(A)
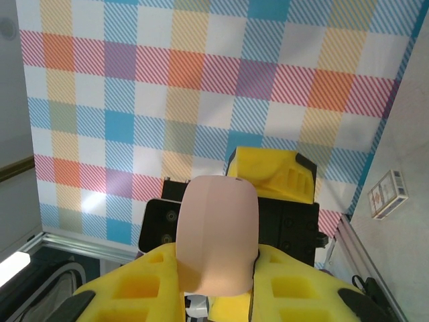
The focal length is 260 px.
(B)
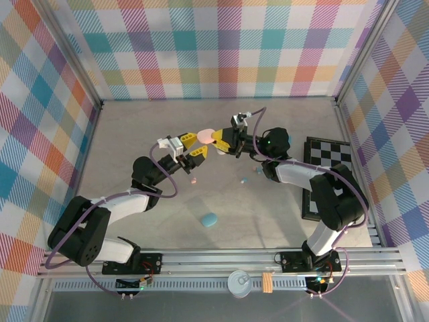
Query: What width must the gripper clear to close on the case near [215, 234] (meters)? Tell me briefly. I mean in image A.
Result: 0.025 m wide.
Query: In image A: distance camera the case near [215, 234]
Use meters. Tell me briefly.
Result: Roughly 0.077 m from the viewpoint.
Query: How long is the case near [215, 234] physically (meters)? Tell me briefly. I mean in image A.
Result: Roughly 0.038 m.
